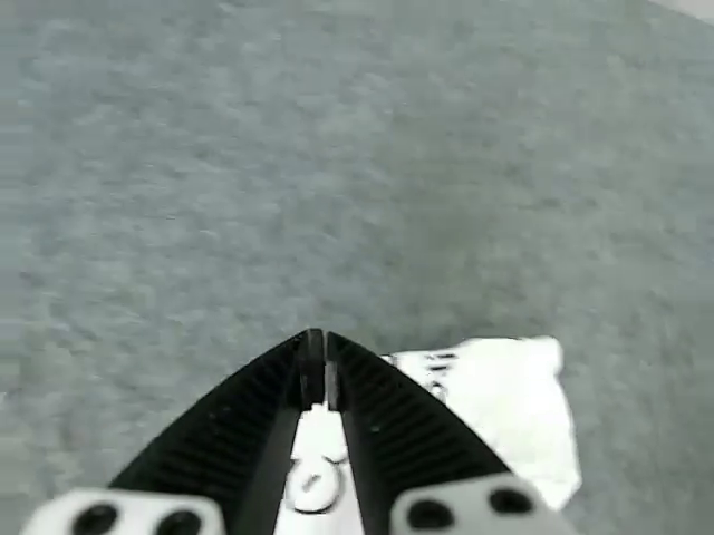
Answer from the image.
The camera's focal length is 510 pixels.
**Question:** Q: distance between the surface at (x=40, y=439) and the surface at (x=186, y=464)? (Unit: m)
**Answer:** 0.184 m.

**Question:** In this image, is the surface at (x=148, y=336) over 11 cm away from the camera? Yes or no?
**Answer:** Yes.

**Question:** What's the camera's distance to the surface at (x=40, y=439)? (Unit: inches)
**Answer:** 8.9 in.

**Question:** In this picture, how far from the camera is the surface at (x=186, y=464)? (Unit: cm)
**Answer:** 8.5 cm.

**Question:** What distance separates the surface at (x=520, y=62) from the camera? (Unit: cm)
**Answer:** 33.1 cm.

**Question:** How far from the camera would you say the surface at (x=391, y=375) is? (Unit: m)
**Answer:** 0.109 m.

